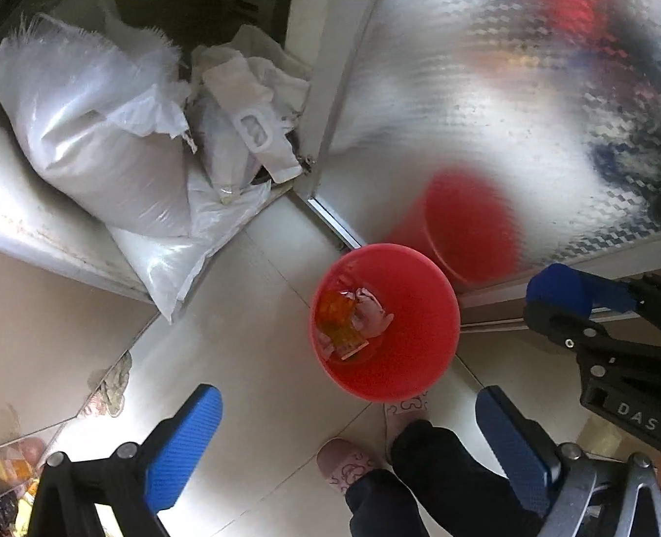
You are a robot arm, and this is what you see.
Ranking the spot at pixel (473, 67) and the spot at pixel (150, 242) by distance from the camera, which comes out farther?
the spot at pixel (150, 242)
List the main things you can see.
Red bin, white sacks and bags, patterned reflective door, tiled floor, slippers, gripper jaws
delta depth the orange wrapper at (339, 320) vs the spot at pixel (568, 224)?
37.3 cm
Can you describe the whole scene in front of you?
I'm looking down at a pale tiled floor where a red bin with some crumpled rubbish inside stands beside a shiny, textured door. White sacks and plastic bags are piled at the upper left, and someone in dark trousers and pink slippers is standing at the bottom. Black gripper parts with blue pads reach in from the lower edges.
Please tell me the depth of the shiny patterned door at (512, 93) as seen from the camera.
16.8 cm
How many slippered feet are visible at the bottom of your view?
Two slippered feet are visible.
